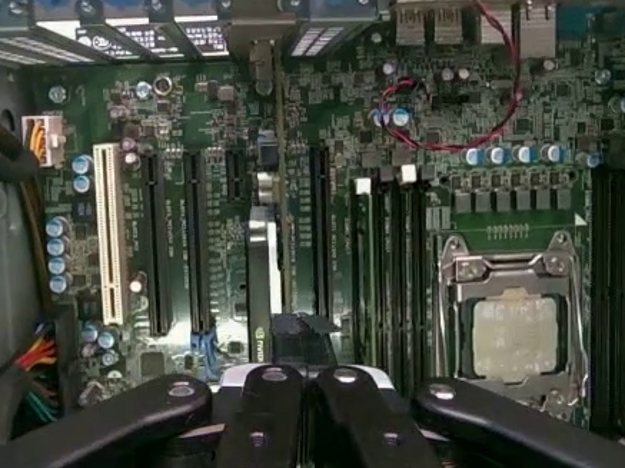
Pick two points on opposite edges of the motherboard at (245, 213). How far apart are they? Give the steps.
Actual size ≈ 27.5 cm
Edge pixels: (50, 215), (594, 211)
Size in pixels = √((594 - 50)² + (215 - 211)²) = 544 px
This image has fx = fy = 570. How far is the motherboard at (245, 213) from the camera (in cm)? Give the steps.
Depth = focal length × actual size / size in pixels = 570 × 27.5 / 544 = 28.8 cm
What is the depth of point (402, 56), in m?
0.276
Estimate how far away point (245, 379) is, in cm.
10.7
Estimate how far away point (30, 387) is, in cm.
23.6
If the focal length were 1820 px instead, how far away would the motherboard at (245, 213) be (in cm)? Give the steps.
Depth = focal length × actual size / size in pixels = 1820 × 27.5 / 544 = 92.0 cm
